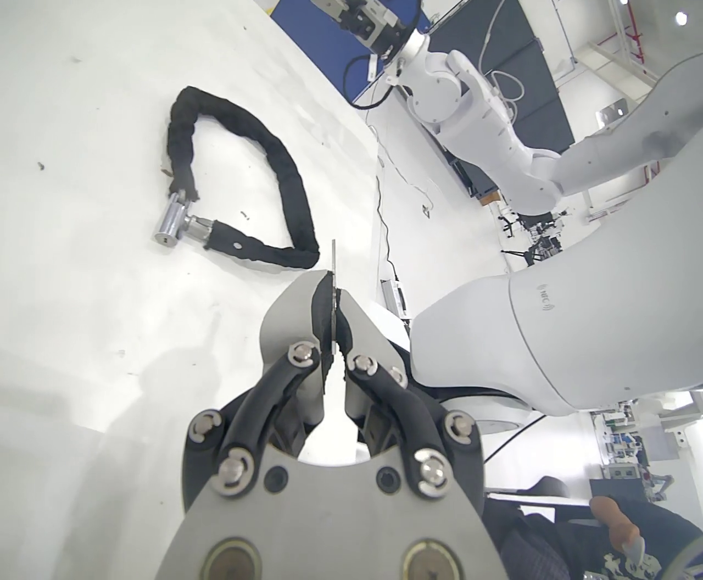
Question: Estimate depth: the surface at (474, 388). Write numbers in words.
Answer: Forty centimetres.

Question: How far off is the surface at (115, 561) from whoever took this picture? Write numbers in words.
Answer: Thirteen centimetres.

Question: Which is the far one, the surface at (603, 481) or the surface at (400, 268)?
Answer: The surface at (603, 481).

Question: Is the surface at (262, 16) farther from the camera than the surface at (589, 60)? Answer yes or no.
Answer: No.

